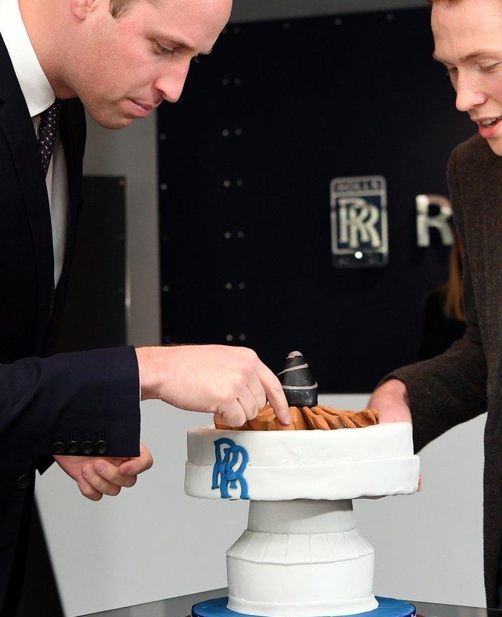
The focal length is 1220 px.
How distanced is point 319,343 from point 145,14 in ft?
17.3

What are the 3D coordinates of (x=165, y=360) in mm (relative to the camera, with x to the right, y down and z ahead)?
(-100, 61, 1416)

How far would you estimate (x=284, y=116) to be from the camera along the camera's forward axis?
6898 millimetres

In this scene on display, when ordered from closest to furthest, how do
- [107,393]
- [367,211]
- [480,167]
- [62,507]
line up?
[107,393]
[480,167]
[62,507]
[367,211]

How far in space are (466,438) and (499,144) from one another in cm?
126

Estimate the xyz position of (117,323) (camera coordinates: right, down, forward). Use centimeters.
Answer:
(-79, 9, 717)

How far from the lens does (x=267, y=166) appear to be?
693 cm

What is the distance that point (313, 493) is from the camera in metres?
1.36

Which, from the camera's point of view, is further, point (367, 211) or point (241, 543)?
point (367, 211)

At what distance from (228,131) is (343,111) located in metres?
0.70

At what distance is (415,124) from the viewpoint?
6615 mm

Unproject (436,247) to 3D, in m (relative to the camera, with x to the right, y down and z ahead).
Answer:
(1.00, -0.33, 6.57)

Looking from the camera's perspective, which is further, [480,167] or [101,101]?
[480,167]

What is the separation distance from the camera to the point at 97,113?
1724 millimetres

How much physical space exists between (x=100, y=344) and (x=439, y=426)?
5229 mm

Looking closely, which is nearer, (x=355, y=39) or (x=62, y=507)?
(x=62, y=507)

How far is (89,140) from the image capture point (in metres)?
7.40

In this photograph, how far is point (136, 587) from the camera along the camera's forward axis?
321 centimetres

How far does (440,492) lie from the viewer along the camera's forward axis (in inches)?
118

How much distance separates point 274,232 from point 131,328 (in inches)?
42.1

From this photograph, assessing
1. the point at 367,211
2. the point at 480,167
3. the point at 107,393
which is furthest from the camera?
the point at 367,211

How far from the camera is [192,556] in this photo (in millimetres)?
3197

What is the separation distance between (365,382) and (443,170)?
1.23m
